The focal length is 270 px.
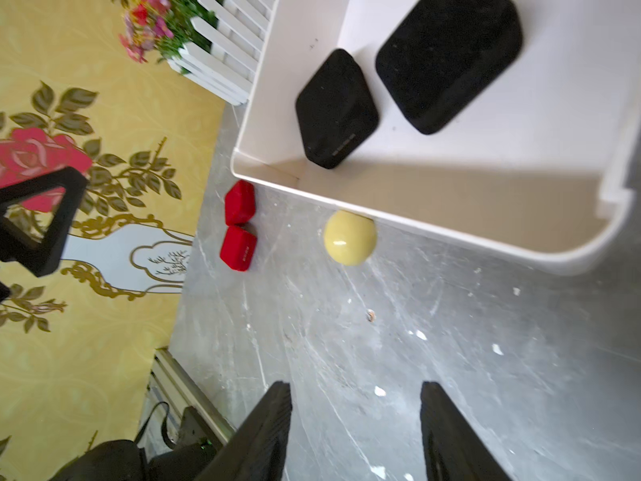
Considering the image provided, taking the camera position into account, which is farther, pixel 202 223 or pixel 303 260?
pixel 202 223

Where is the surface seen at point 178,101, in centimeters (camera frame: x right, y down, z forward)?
(-30.1, -27.9, 61.8)

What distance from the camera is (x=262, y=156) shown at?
0.203m

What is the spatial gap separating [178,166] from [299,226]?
1.402 feet

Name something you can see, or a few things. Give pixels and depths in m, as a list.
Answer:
- yellowish knob [349,237]: 0.133 m

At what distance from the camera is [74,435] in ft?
1.835

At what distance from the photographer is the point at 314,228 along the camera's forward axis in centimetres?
31.6

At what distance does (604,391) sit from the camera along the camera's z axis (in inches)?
5.00

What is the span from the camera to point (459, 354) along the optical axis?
181mm

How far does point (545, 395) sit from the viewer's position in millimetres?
144

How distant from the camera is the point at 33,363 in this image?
0.521m

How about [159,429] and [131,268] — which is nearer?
[159,429]

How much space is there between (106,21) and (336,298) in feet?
2.107

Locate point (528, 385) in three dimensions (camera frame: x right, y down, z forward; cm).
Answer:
(12.6, 8.2, 15.1)

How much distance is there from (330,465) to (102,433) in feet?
1.907

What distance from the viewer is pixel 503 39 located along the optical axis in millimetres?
103

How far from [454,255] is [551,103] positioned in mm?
113

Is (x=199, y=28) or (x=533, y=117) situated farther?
(x=199, y=28)
